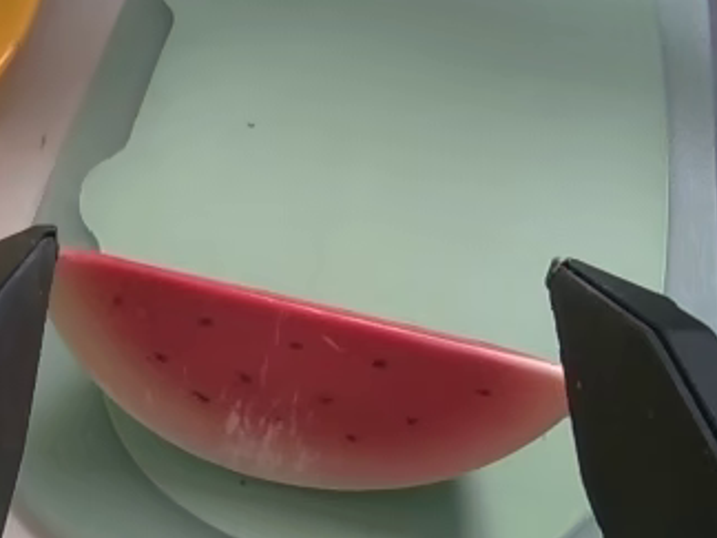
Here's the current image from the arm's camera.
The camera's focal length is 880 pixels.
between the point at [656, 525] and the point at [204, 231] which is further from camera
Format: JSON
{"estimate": "point at [204, 231]"}

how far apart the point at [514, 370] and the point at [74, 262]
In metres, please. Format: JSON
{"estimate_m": 0.089}

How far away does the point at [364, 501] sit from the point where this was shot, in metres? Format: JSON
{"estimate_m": 0.223}

